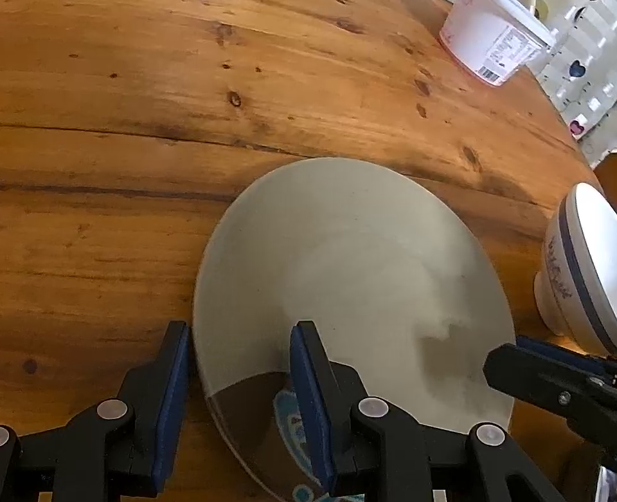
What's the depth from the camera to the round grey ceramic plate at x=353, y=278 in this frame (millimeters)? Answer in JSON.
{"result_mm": 158}

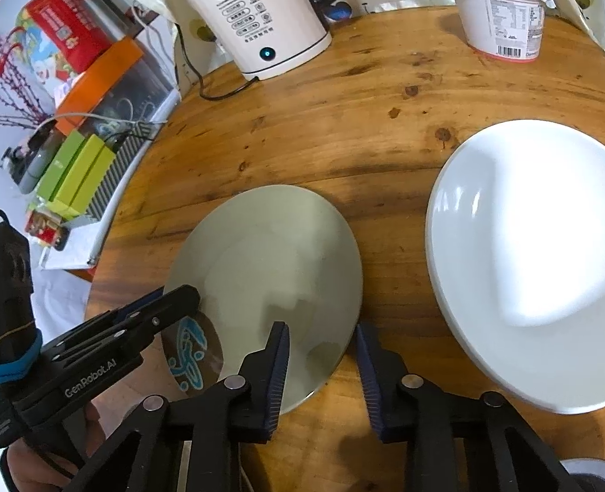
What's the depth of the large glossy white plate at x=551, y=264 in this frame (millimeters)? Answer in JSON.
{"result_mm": 78}

